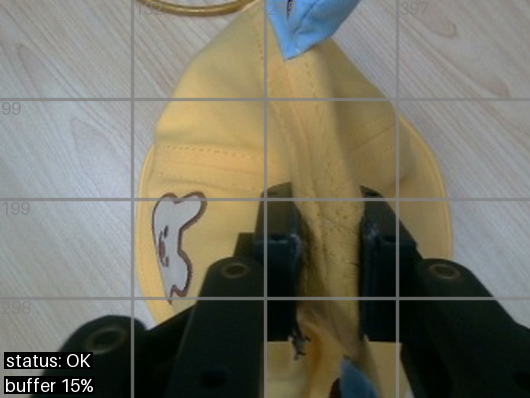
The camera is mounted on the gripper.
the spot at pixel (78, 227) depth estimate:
21.8 cm.
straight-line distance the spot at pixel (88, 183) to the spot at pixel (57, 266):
5.2 cm.
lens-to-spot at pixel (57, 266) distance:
21.6 cm.
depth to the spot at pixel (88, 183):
22.1 cm.
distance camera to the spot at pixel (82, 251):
21.7 cm.
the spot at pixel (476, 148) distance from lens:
21.5 cm.
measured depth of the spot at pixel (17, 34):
23.2 cm.
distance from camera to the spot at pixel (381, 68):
22.2 cm.
